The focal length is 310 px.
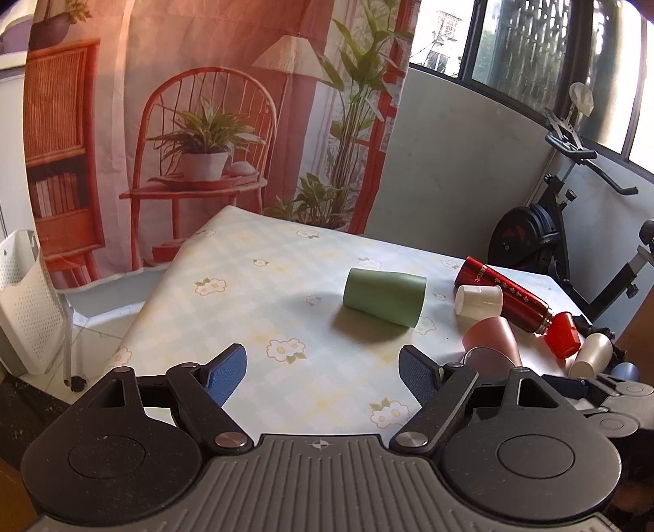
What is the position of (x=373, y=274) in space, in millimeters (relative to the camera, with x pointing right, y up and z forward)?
(61, -11, 398)

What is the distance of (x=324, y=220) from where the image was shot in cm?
115.7

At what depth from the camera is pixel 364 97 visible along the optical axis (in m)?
0.950

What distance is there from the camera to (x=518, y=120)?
49.40 inches

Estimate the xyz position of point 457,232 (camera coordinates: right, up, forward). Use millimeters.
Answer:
(732, 190, 1601)

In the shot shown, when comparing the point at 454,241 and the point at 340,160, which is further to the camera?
the point at 454,241

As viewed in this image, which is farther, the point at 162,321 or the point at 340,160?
the point at 340,160

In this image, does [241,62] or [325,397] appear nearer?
[325,397]

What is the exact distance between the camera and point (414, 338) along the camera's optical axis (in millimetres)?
395

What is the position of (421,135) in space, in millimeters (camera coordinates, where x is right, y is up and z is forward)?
(456, 634, 1344)

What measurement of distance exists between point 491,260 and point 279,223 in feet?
4.245

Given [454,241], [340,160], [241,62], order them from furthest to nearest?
1. [454,241]
2. [340,160]
3. [241,62]

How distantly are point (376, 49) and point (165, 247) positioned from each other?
959 millimetres

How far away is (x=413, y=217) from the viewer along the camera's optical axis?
1569 mm

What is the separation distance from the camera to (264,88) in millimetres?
752

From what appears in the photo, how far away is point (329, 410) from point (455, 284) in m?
0.356

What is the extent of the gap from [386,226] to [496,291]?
1197mm

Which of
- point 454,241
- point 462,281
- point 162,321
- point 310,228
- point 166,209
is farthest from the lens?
point 454,241

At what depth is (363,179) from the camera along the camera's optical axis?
3.765ft

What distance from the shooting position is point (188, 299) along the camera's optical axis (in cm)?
36.7

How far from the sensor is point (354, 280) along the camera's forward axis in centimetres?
39.6

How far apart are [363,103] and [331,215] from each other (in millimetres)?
440

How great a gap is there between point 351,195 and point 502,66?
1257mm
